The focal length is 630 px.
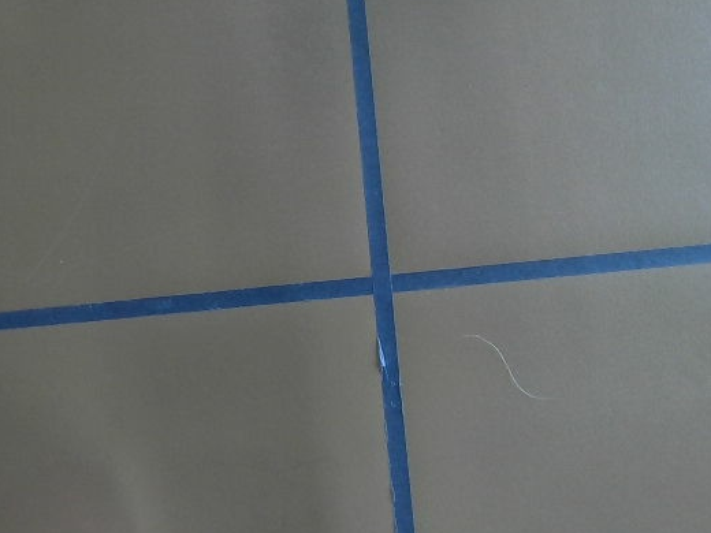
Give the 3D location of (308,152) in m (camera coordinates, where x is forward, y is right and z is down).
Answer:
(0.351, -0.026, -0.064)

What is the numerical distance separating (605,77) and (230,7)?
8.42 inches

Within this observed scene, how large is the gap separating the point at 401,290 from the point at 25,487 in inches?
9.09

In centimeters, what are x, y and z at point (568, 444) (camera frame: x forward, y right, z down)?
(33.8, 11.2, 9.4)

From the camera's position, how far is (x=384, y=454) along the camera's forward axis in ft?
1.115

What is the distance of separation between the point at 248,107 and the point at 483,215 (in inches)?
5.68

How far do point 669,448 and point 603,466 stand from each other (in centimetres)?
3.6

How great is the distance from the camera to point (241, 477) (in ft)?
1.118

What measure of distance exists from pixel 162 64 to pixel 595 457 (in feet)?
1.051

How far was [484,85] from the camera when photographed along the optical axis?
35.1 cm

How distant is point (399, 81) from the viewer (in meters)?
0.352

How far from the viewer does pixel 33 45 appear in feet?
1.175

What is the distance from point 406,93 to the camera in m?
0.352

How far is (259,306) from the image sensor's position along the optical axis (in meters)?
0.346

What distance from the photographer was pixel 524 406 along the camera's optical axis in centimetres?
34.0

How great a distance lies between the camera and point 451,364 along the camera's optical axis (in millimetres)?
342

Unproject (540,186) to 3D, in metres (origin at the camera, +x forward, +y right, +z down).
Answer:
(0.347, 0.101, -0.044)

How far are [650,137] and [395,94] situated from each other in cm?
14.1
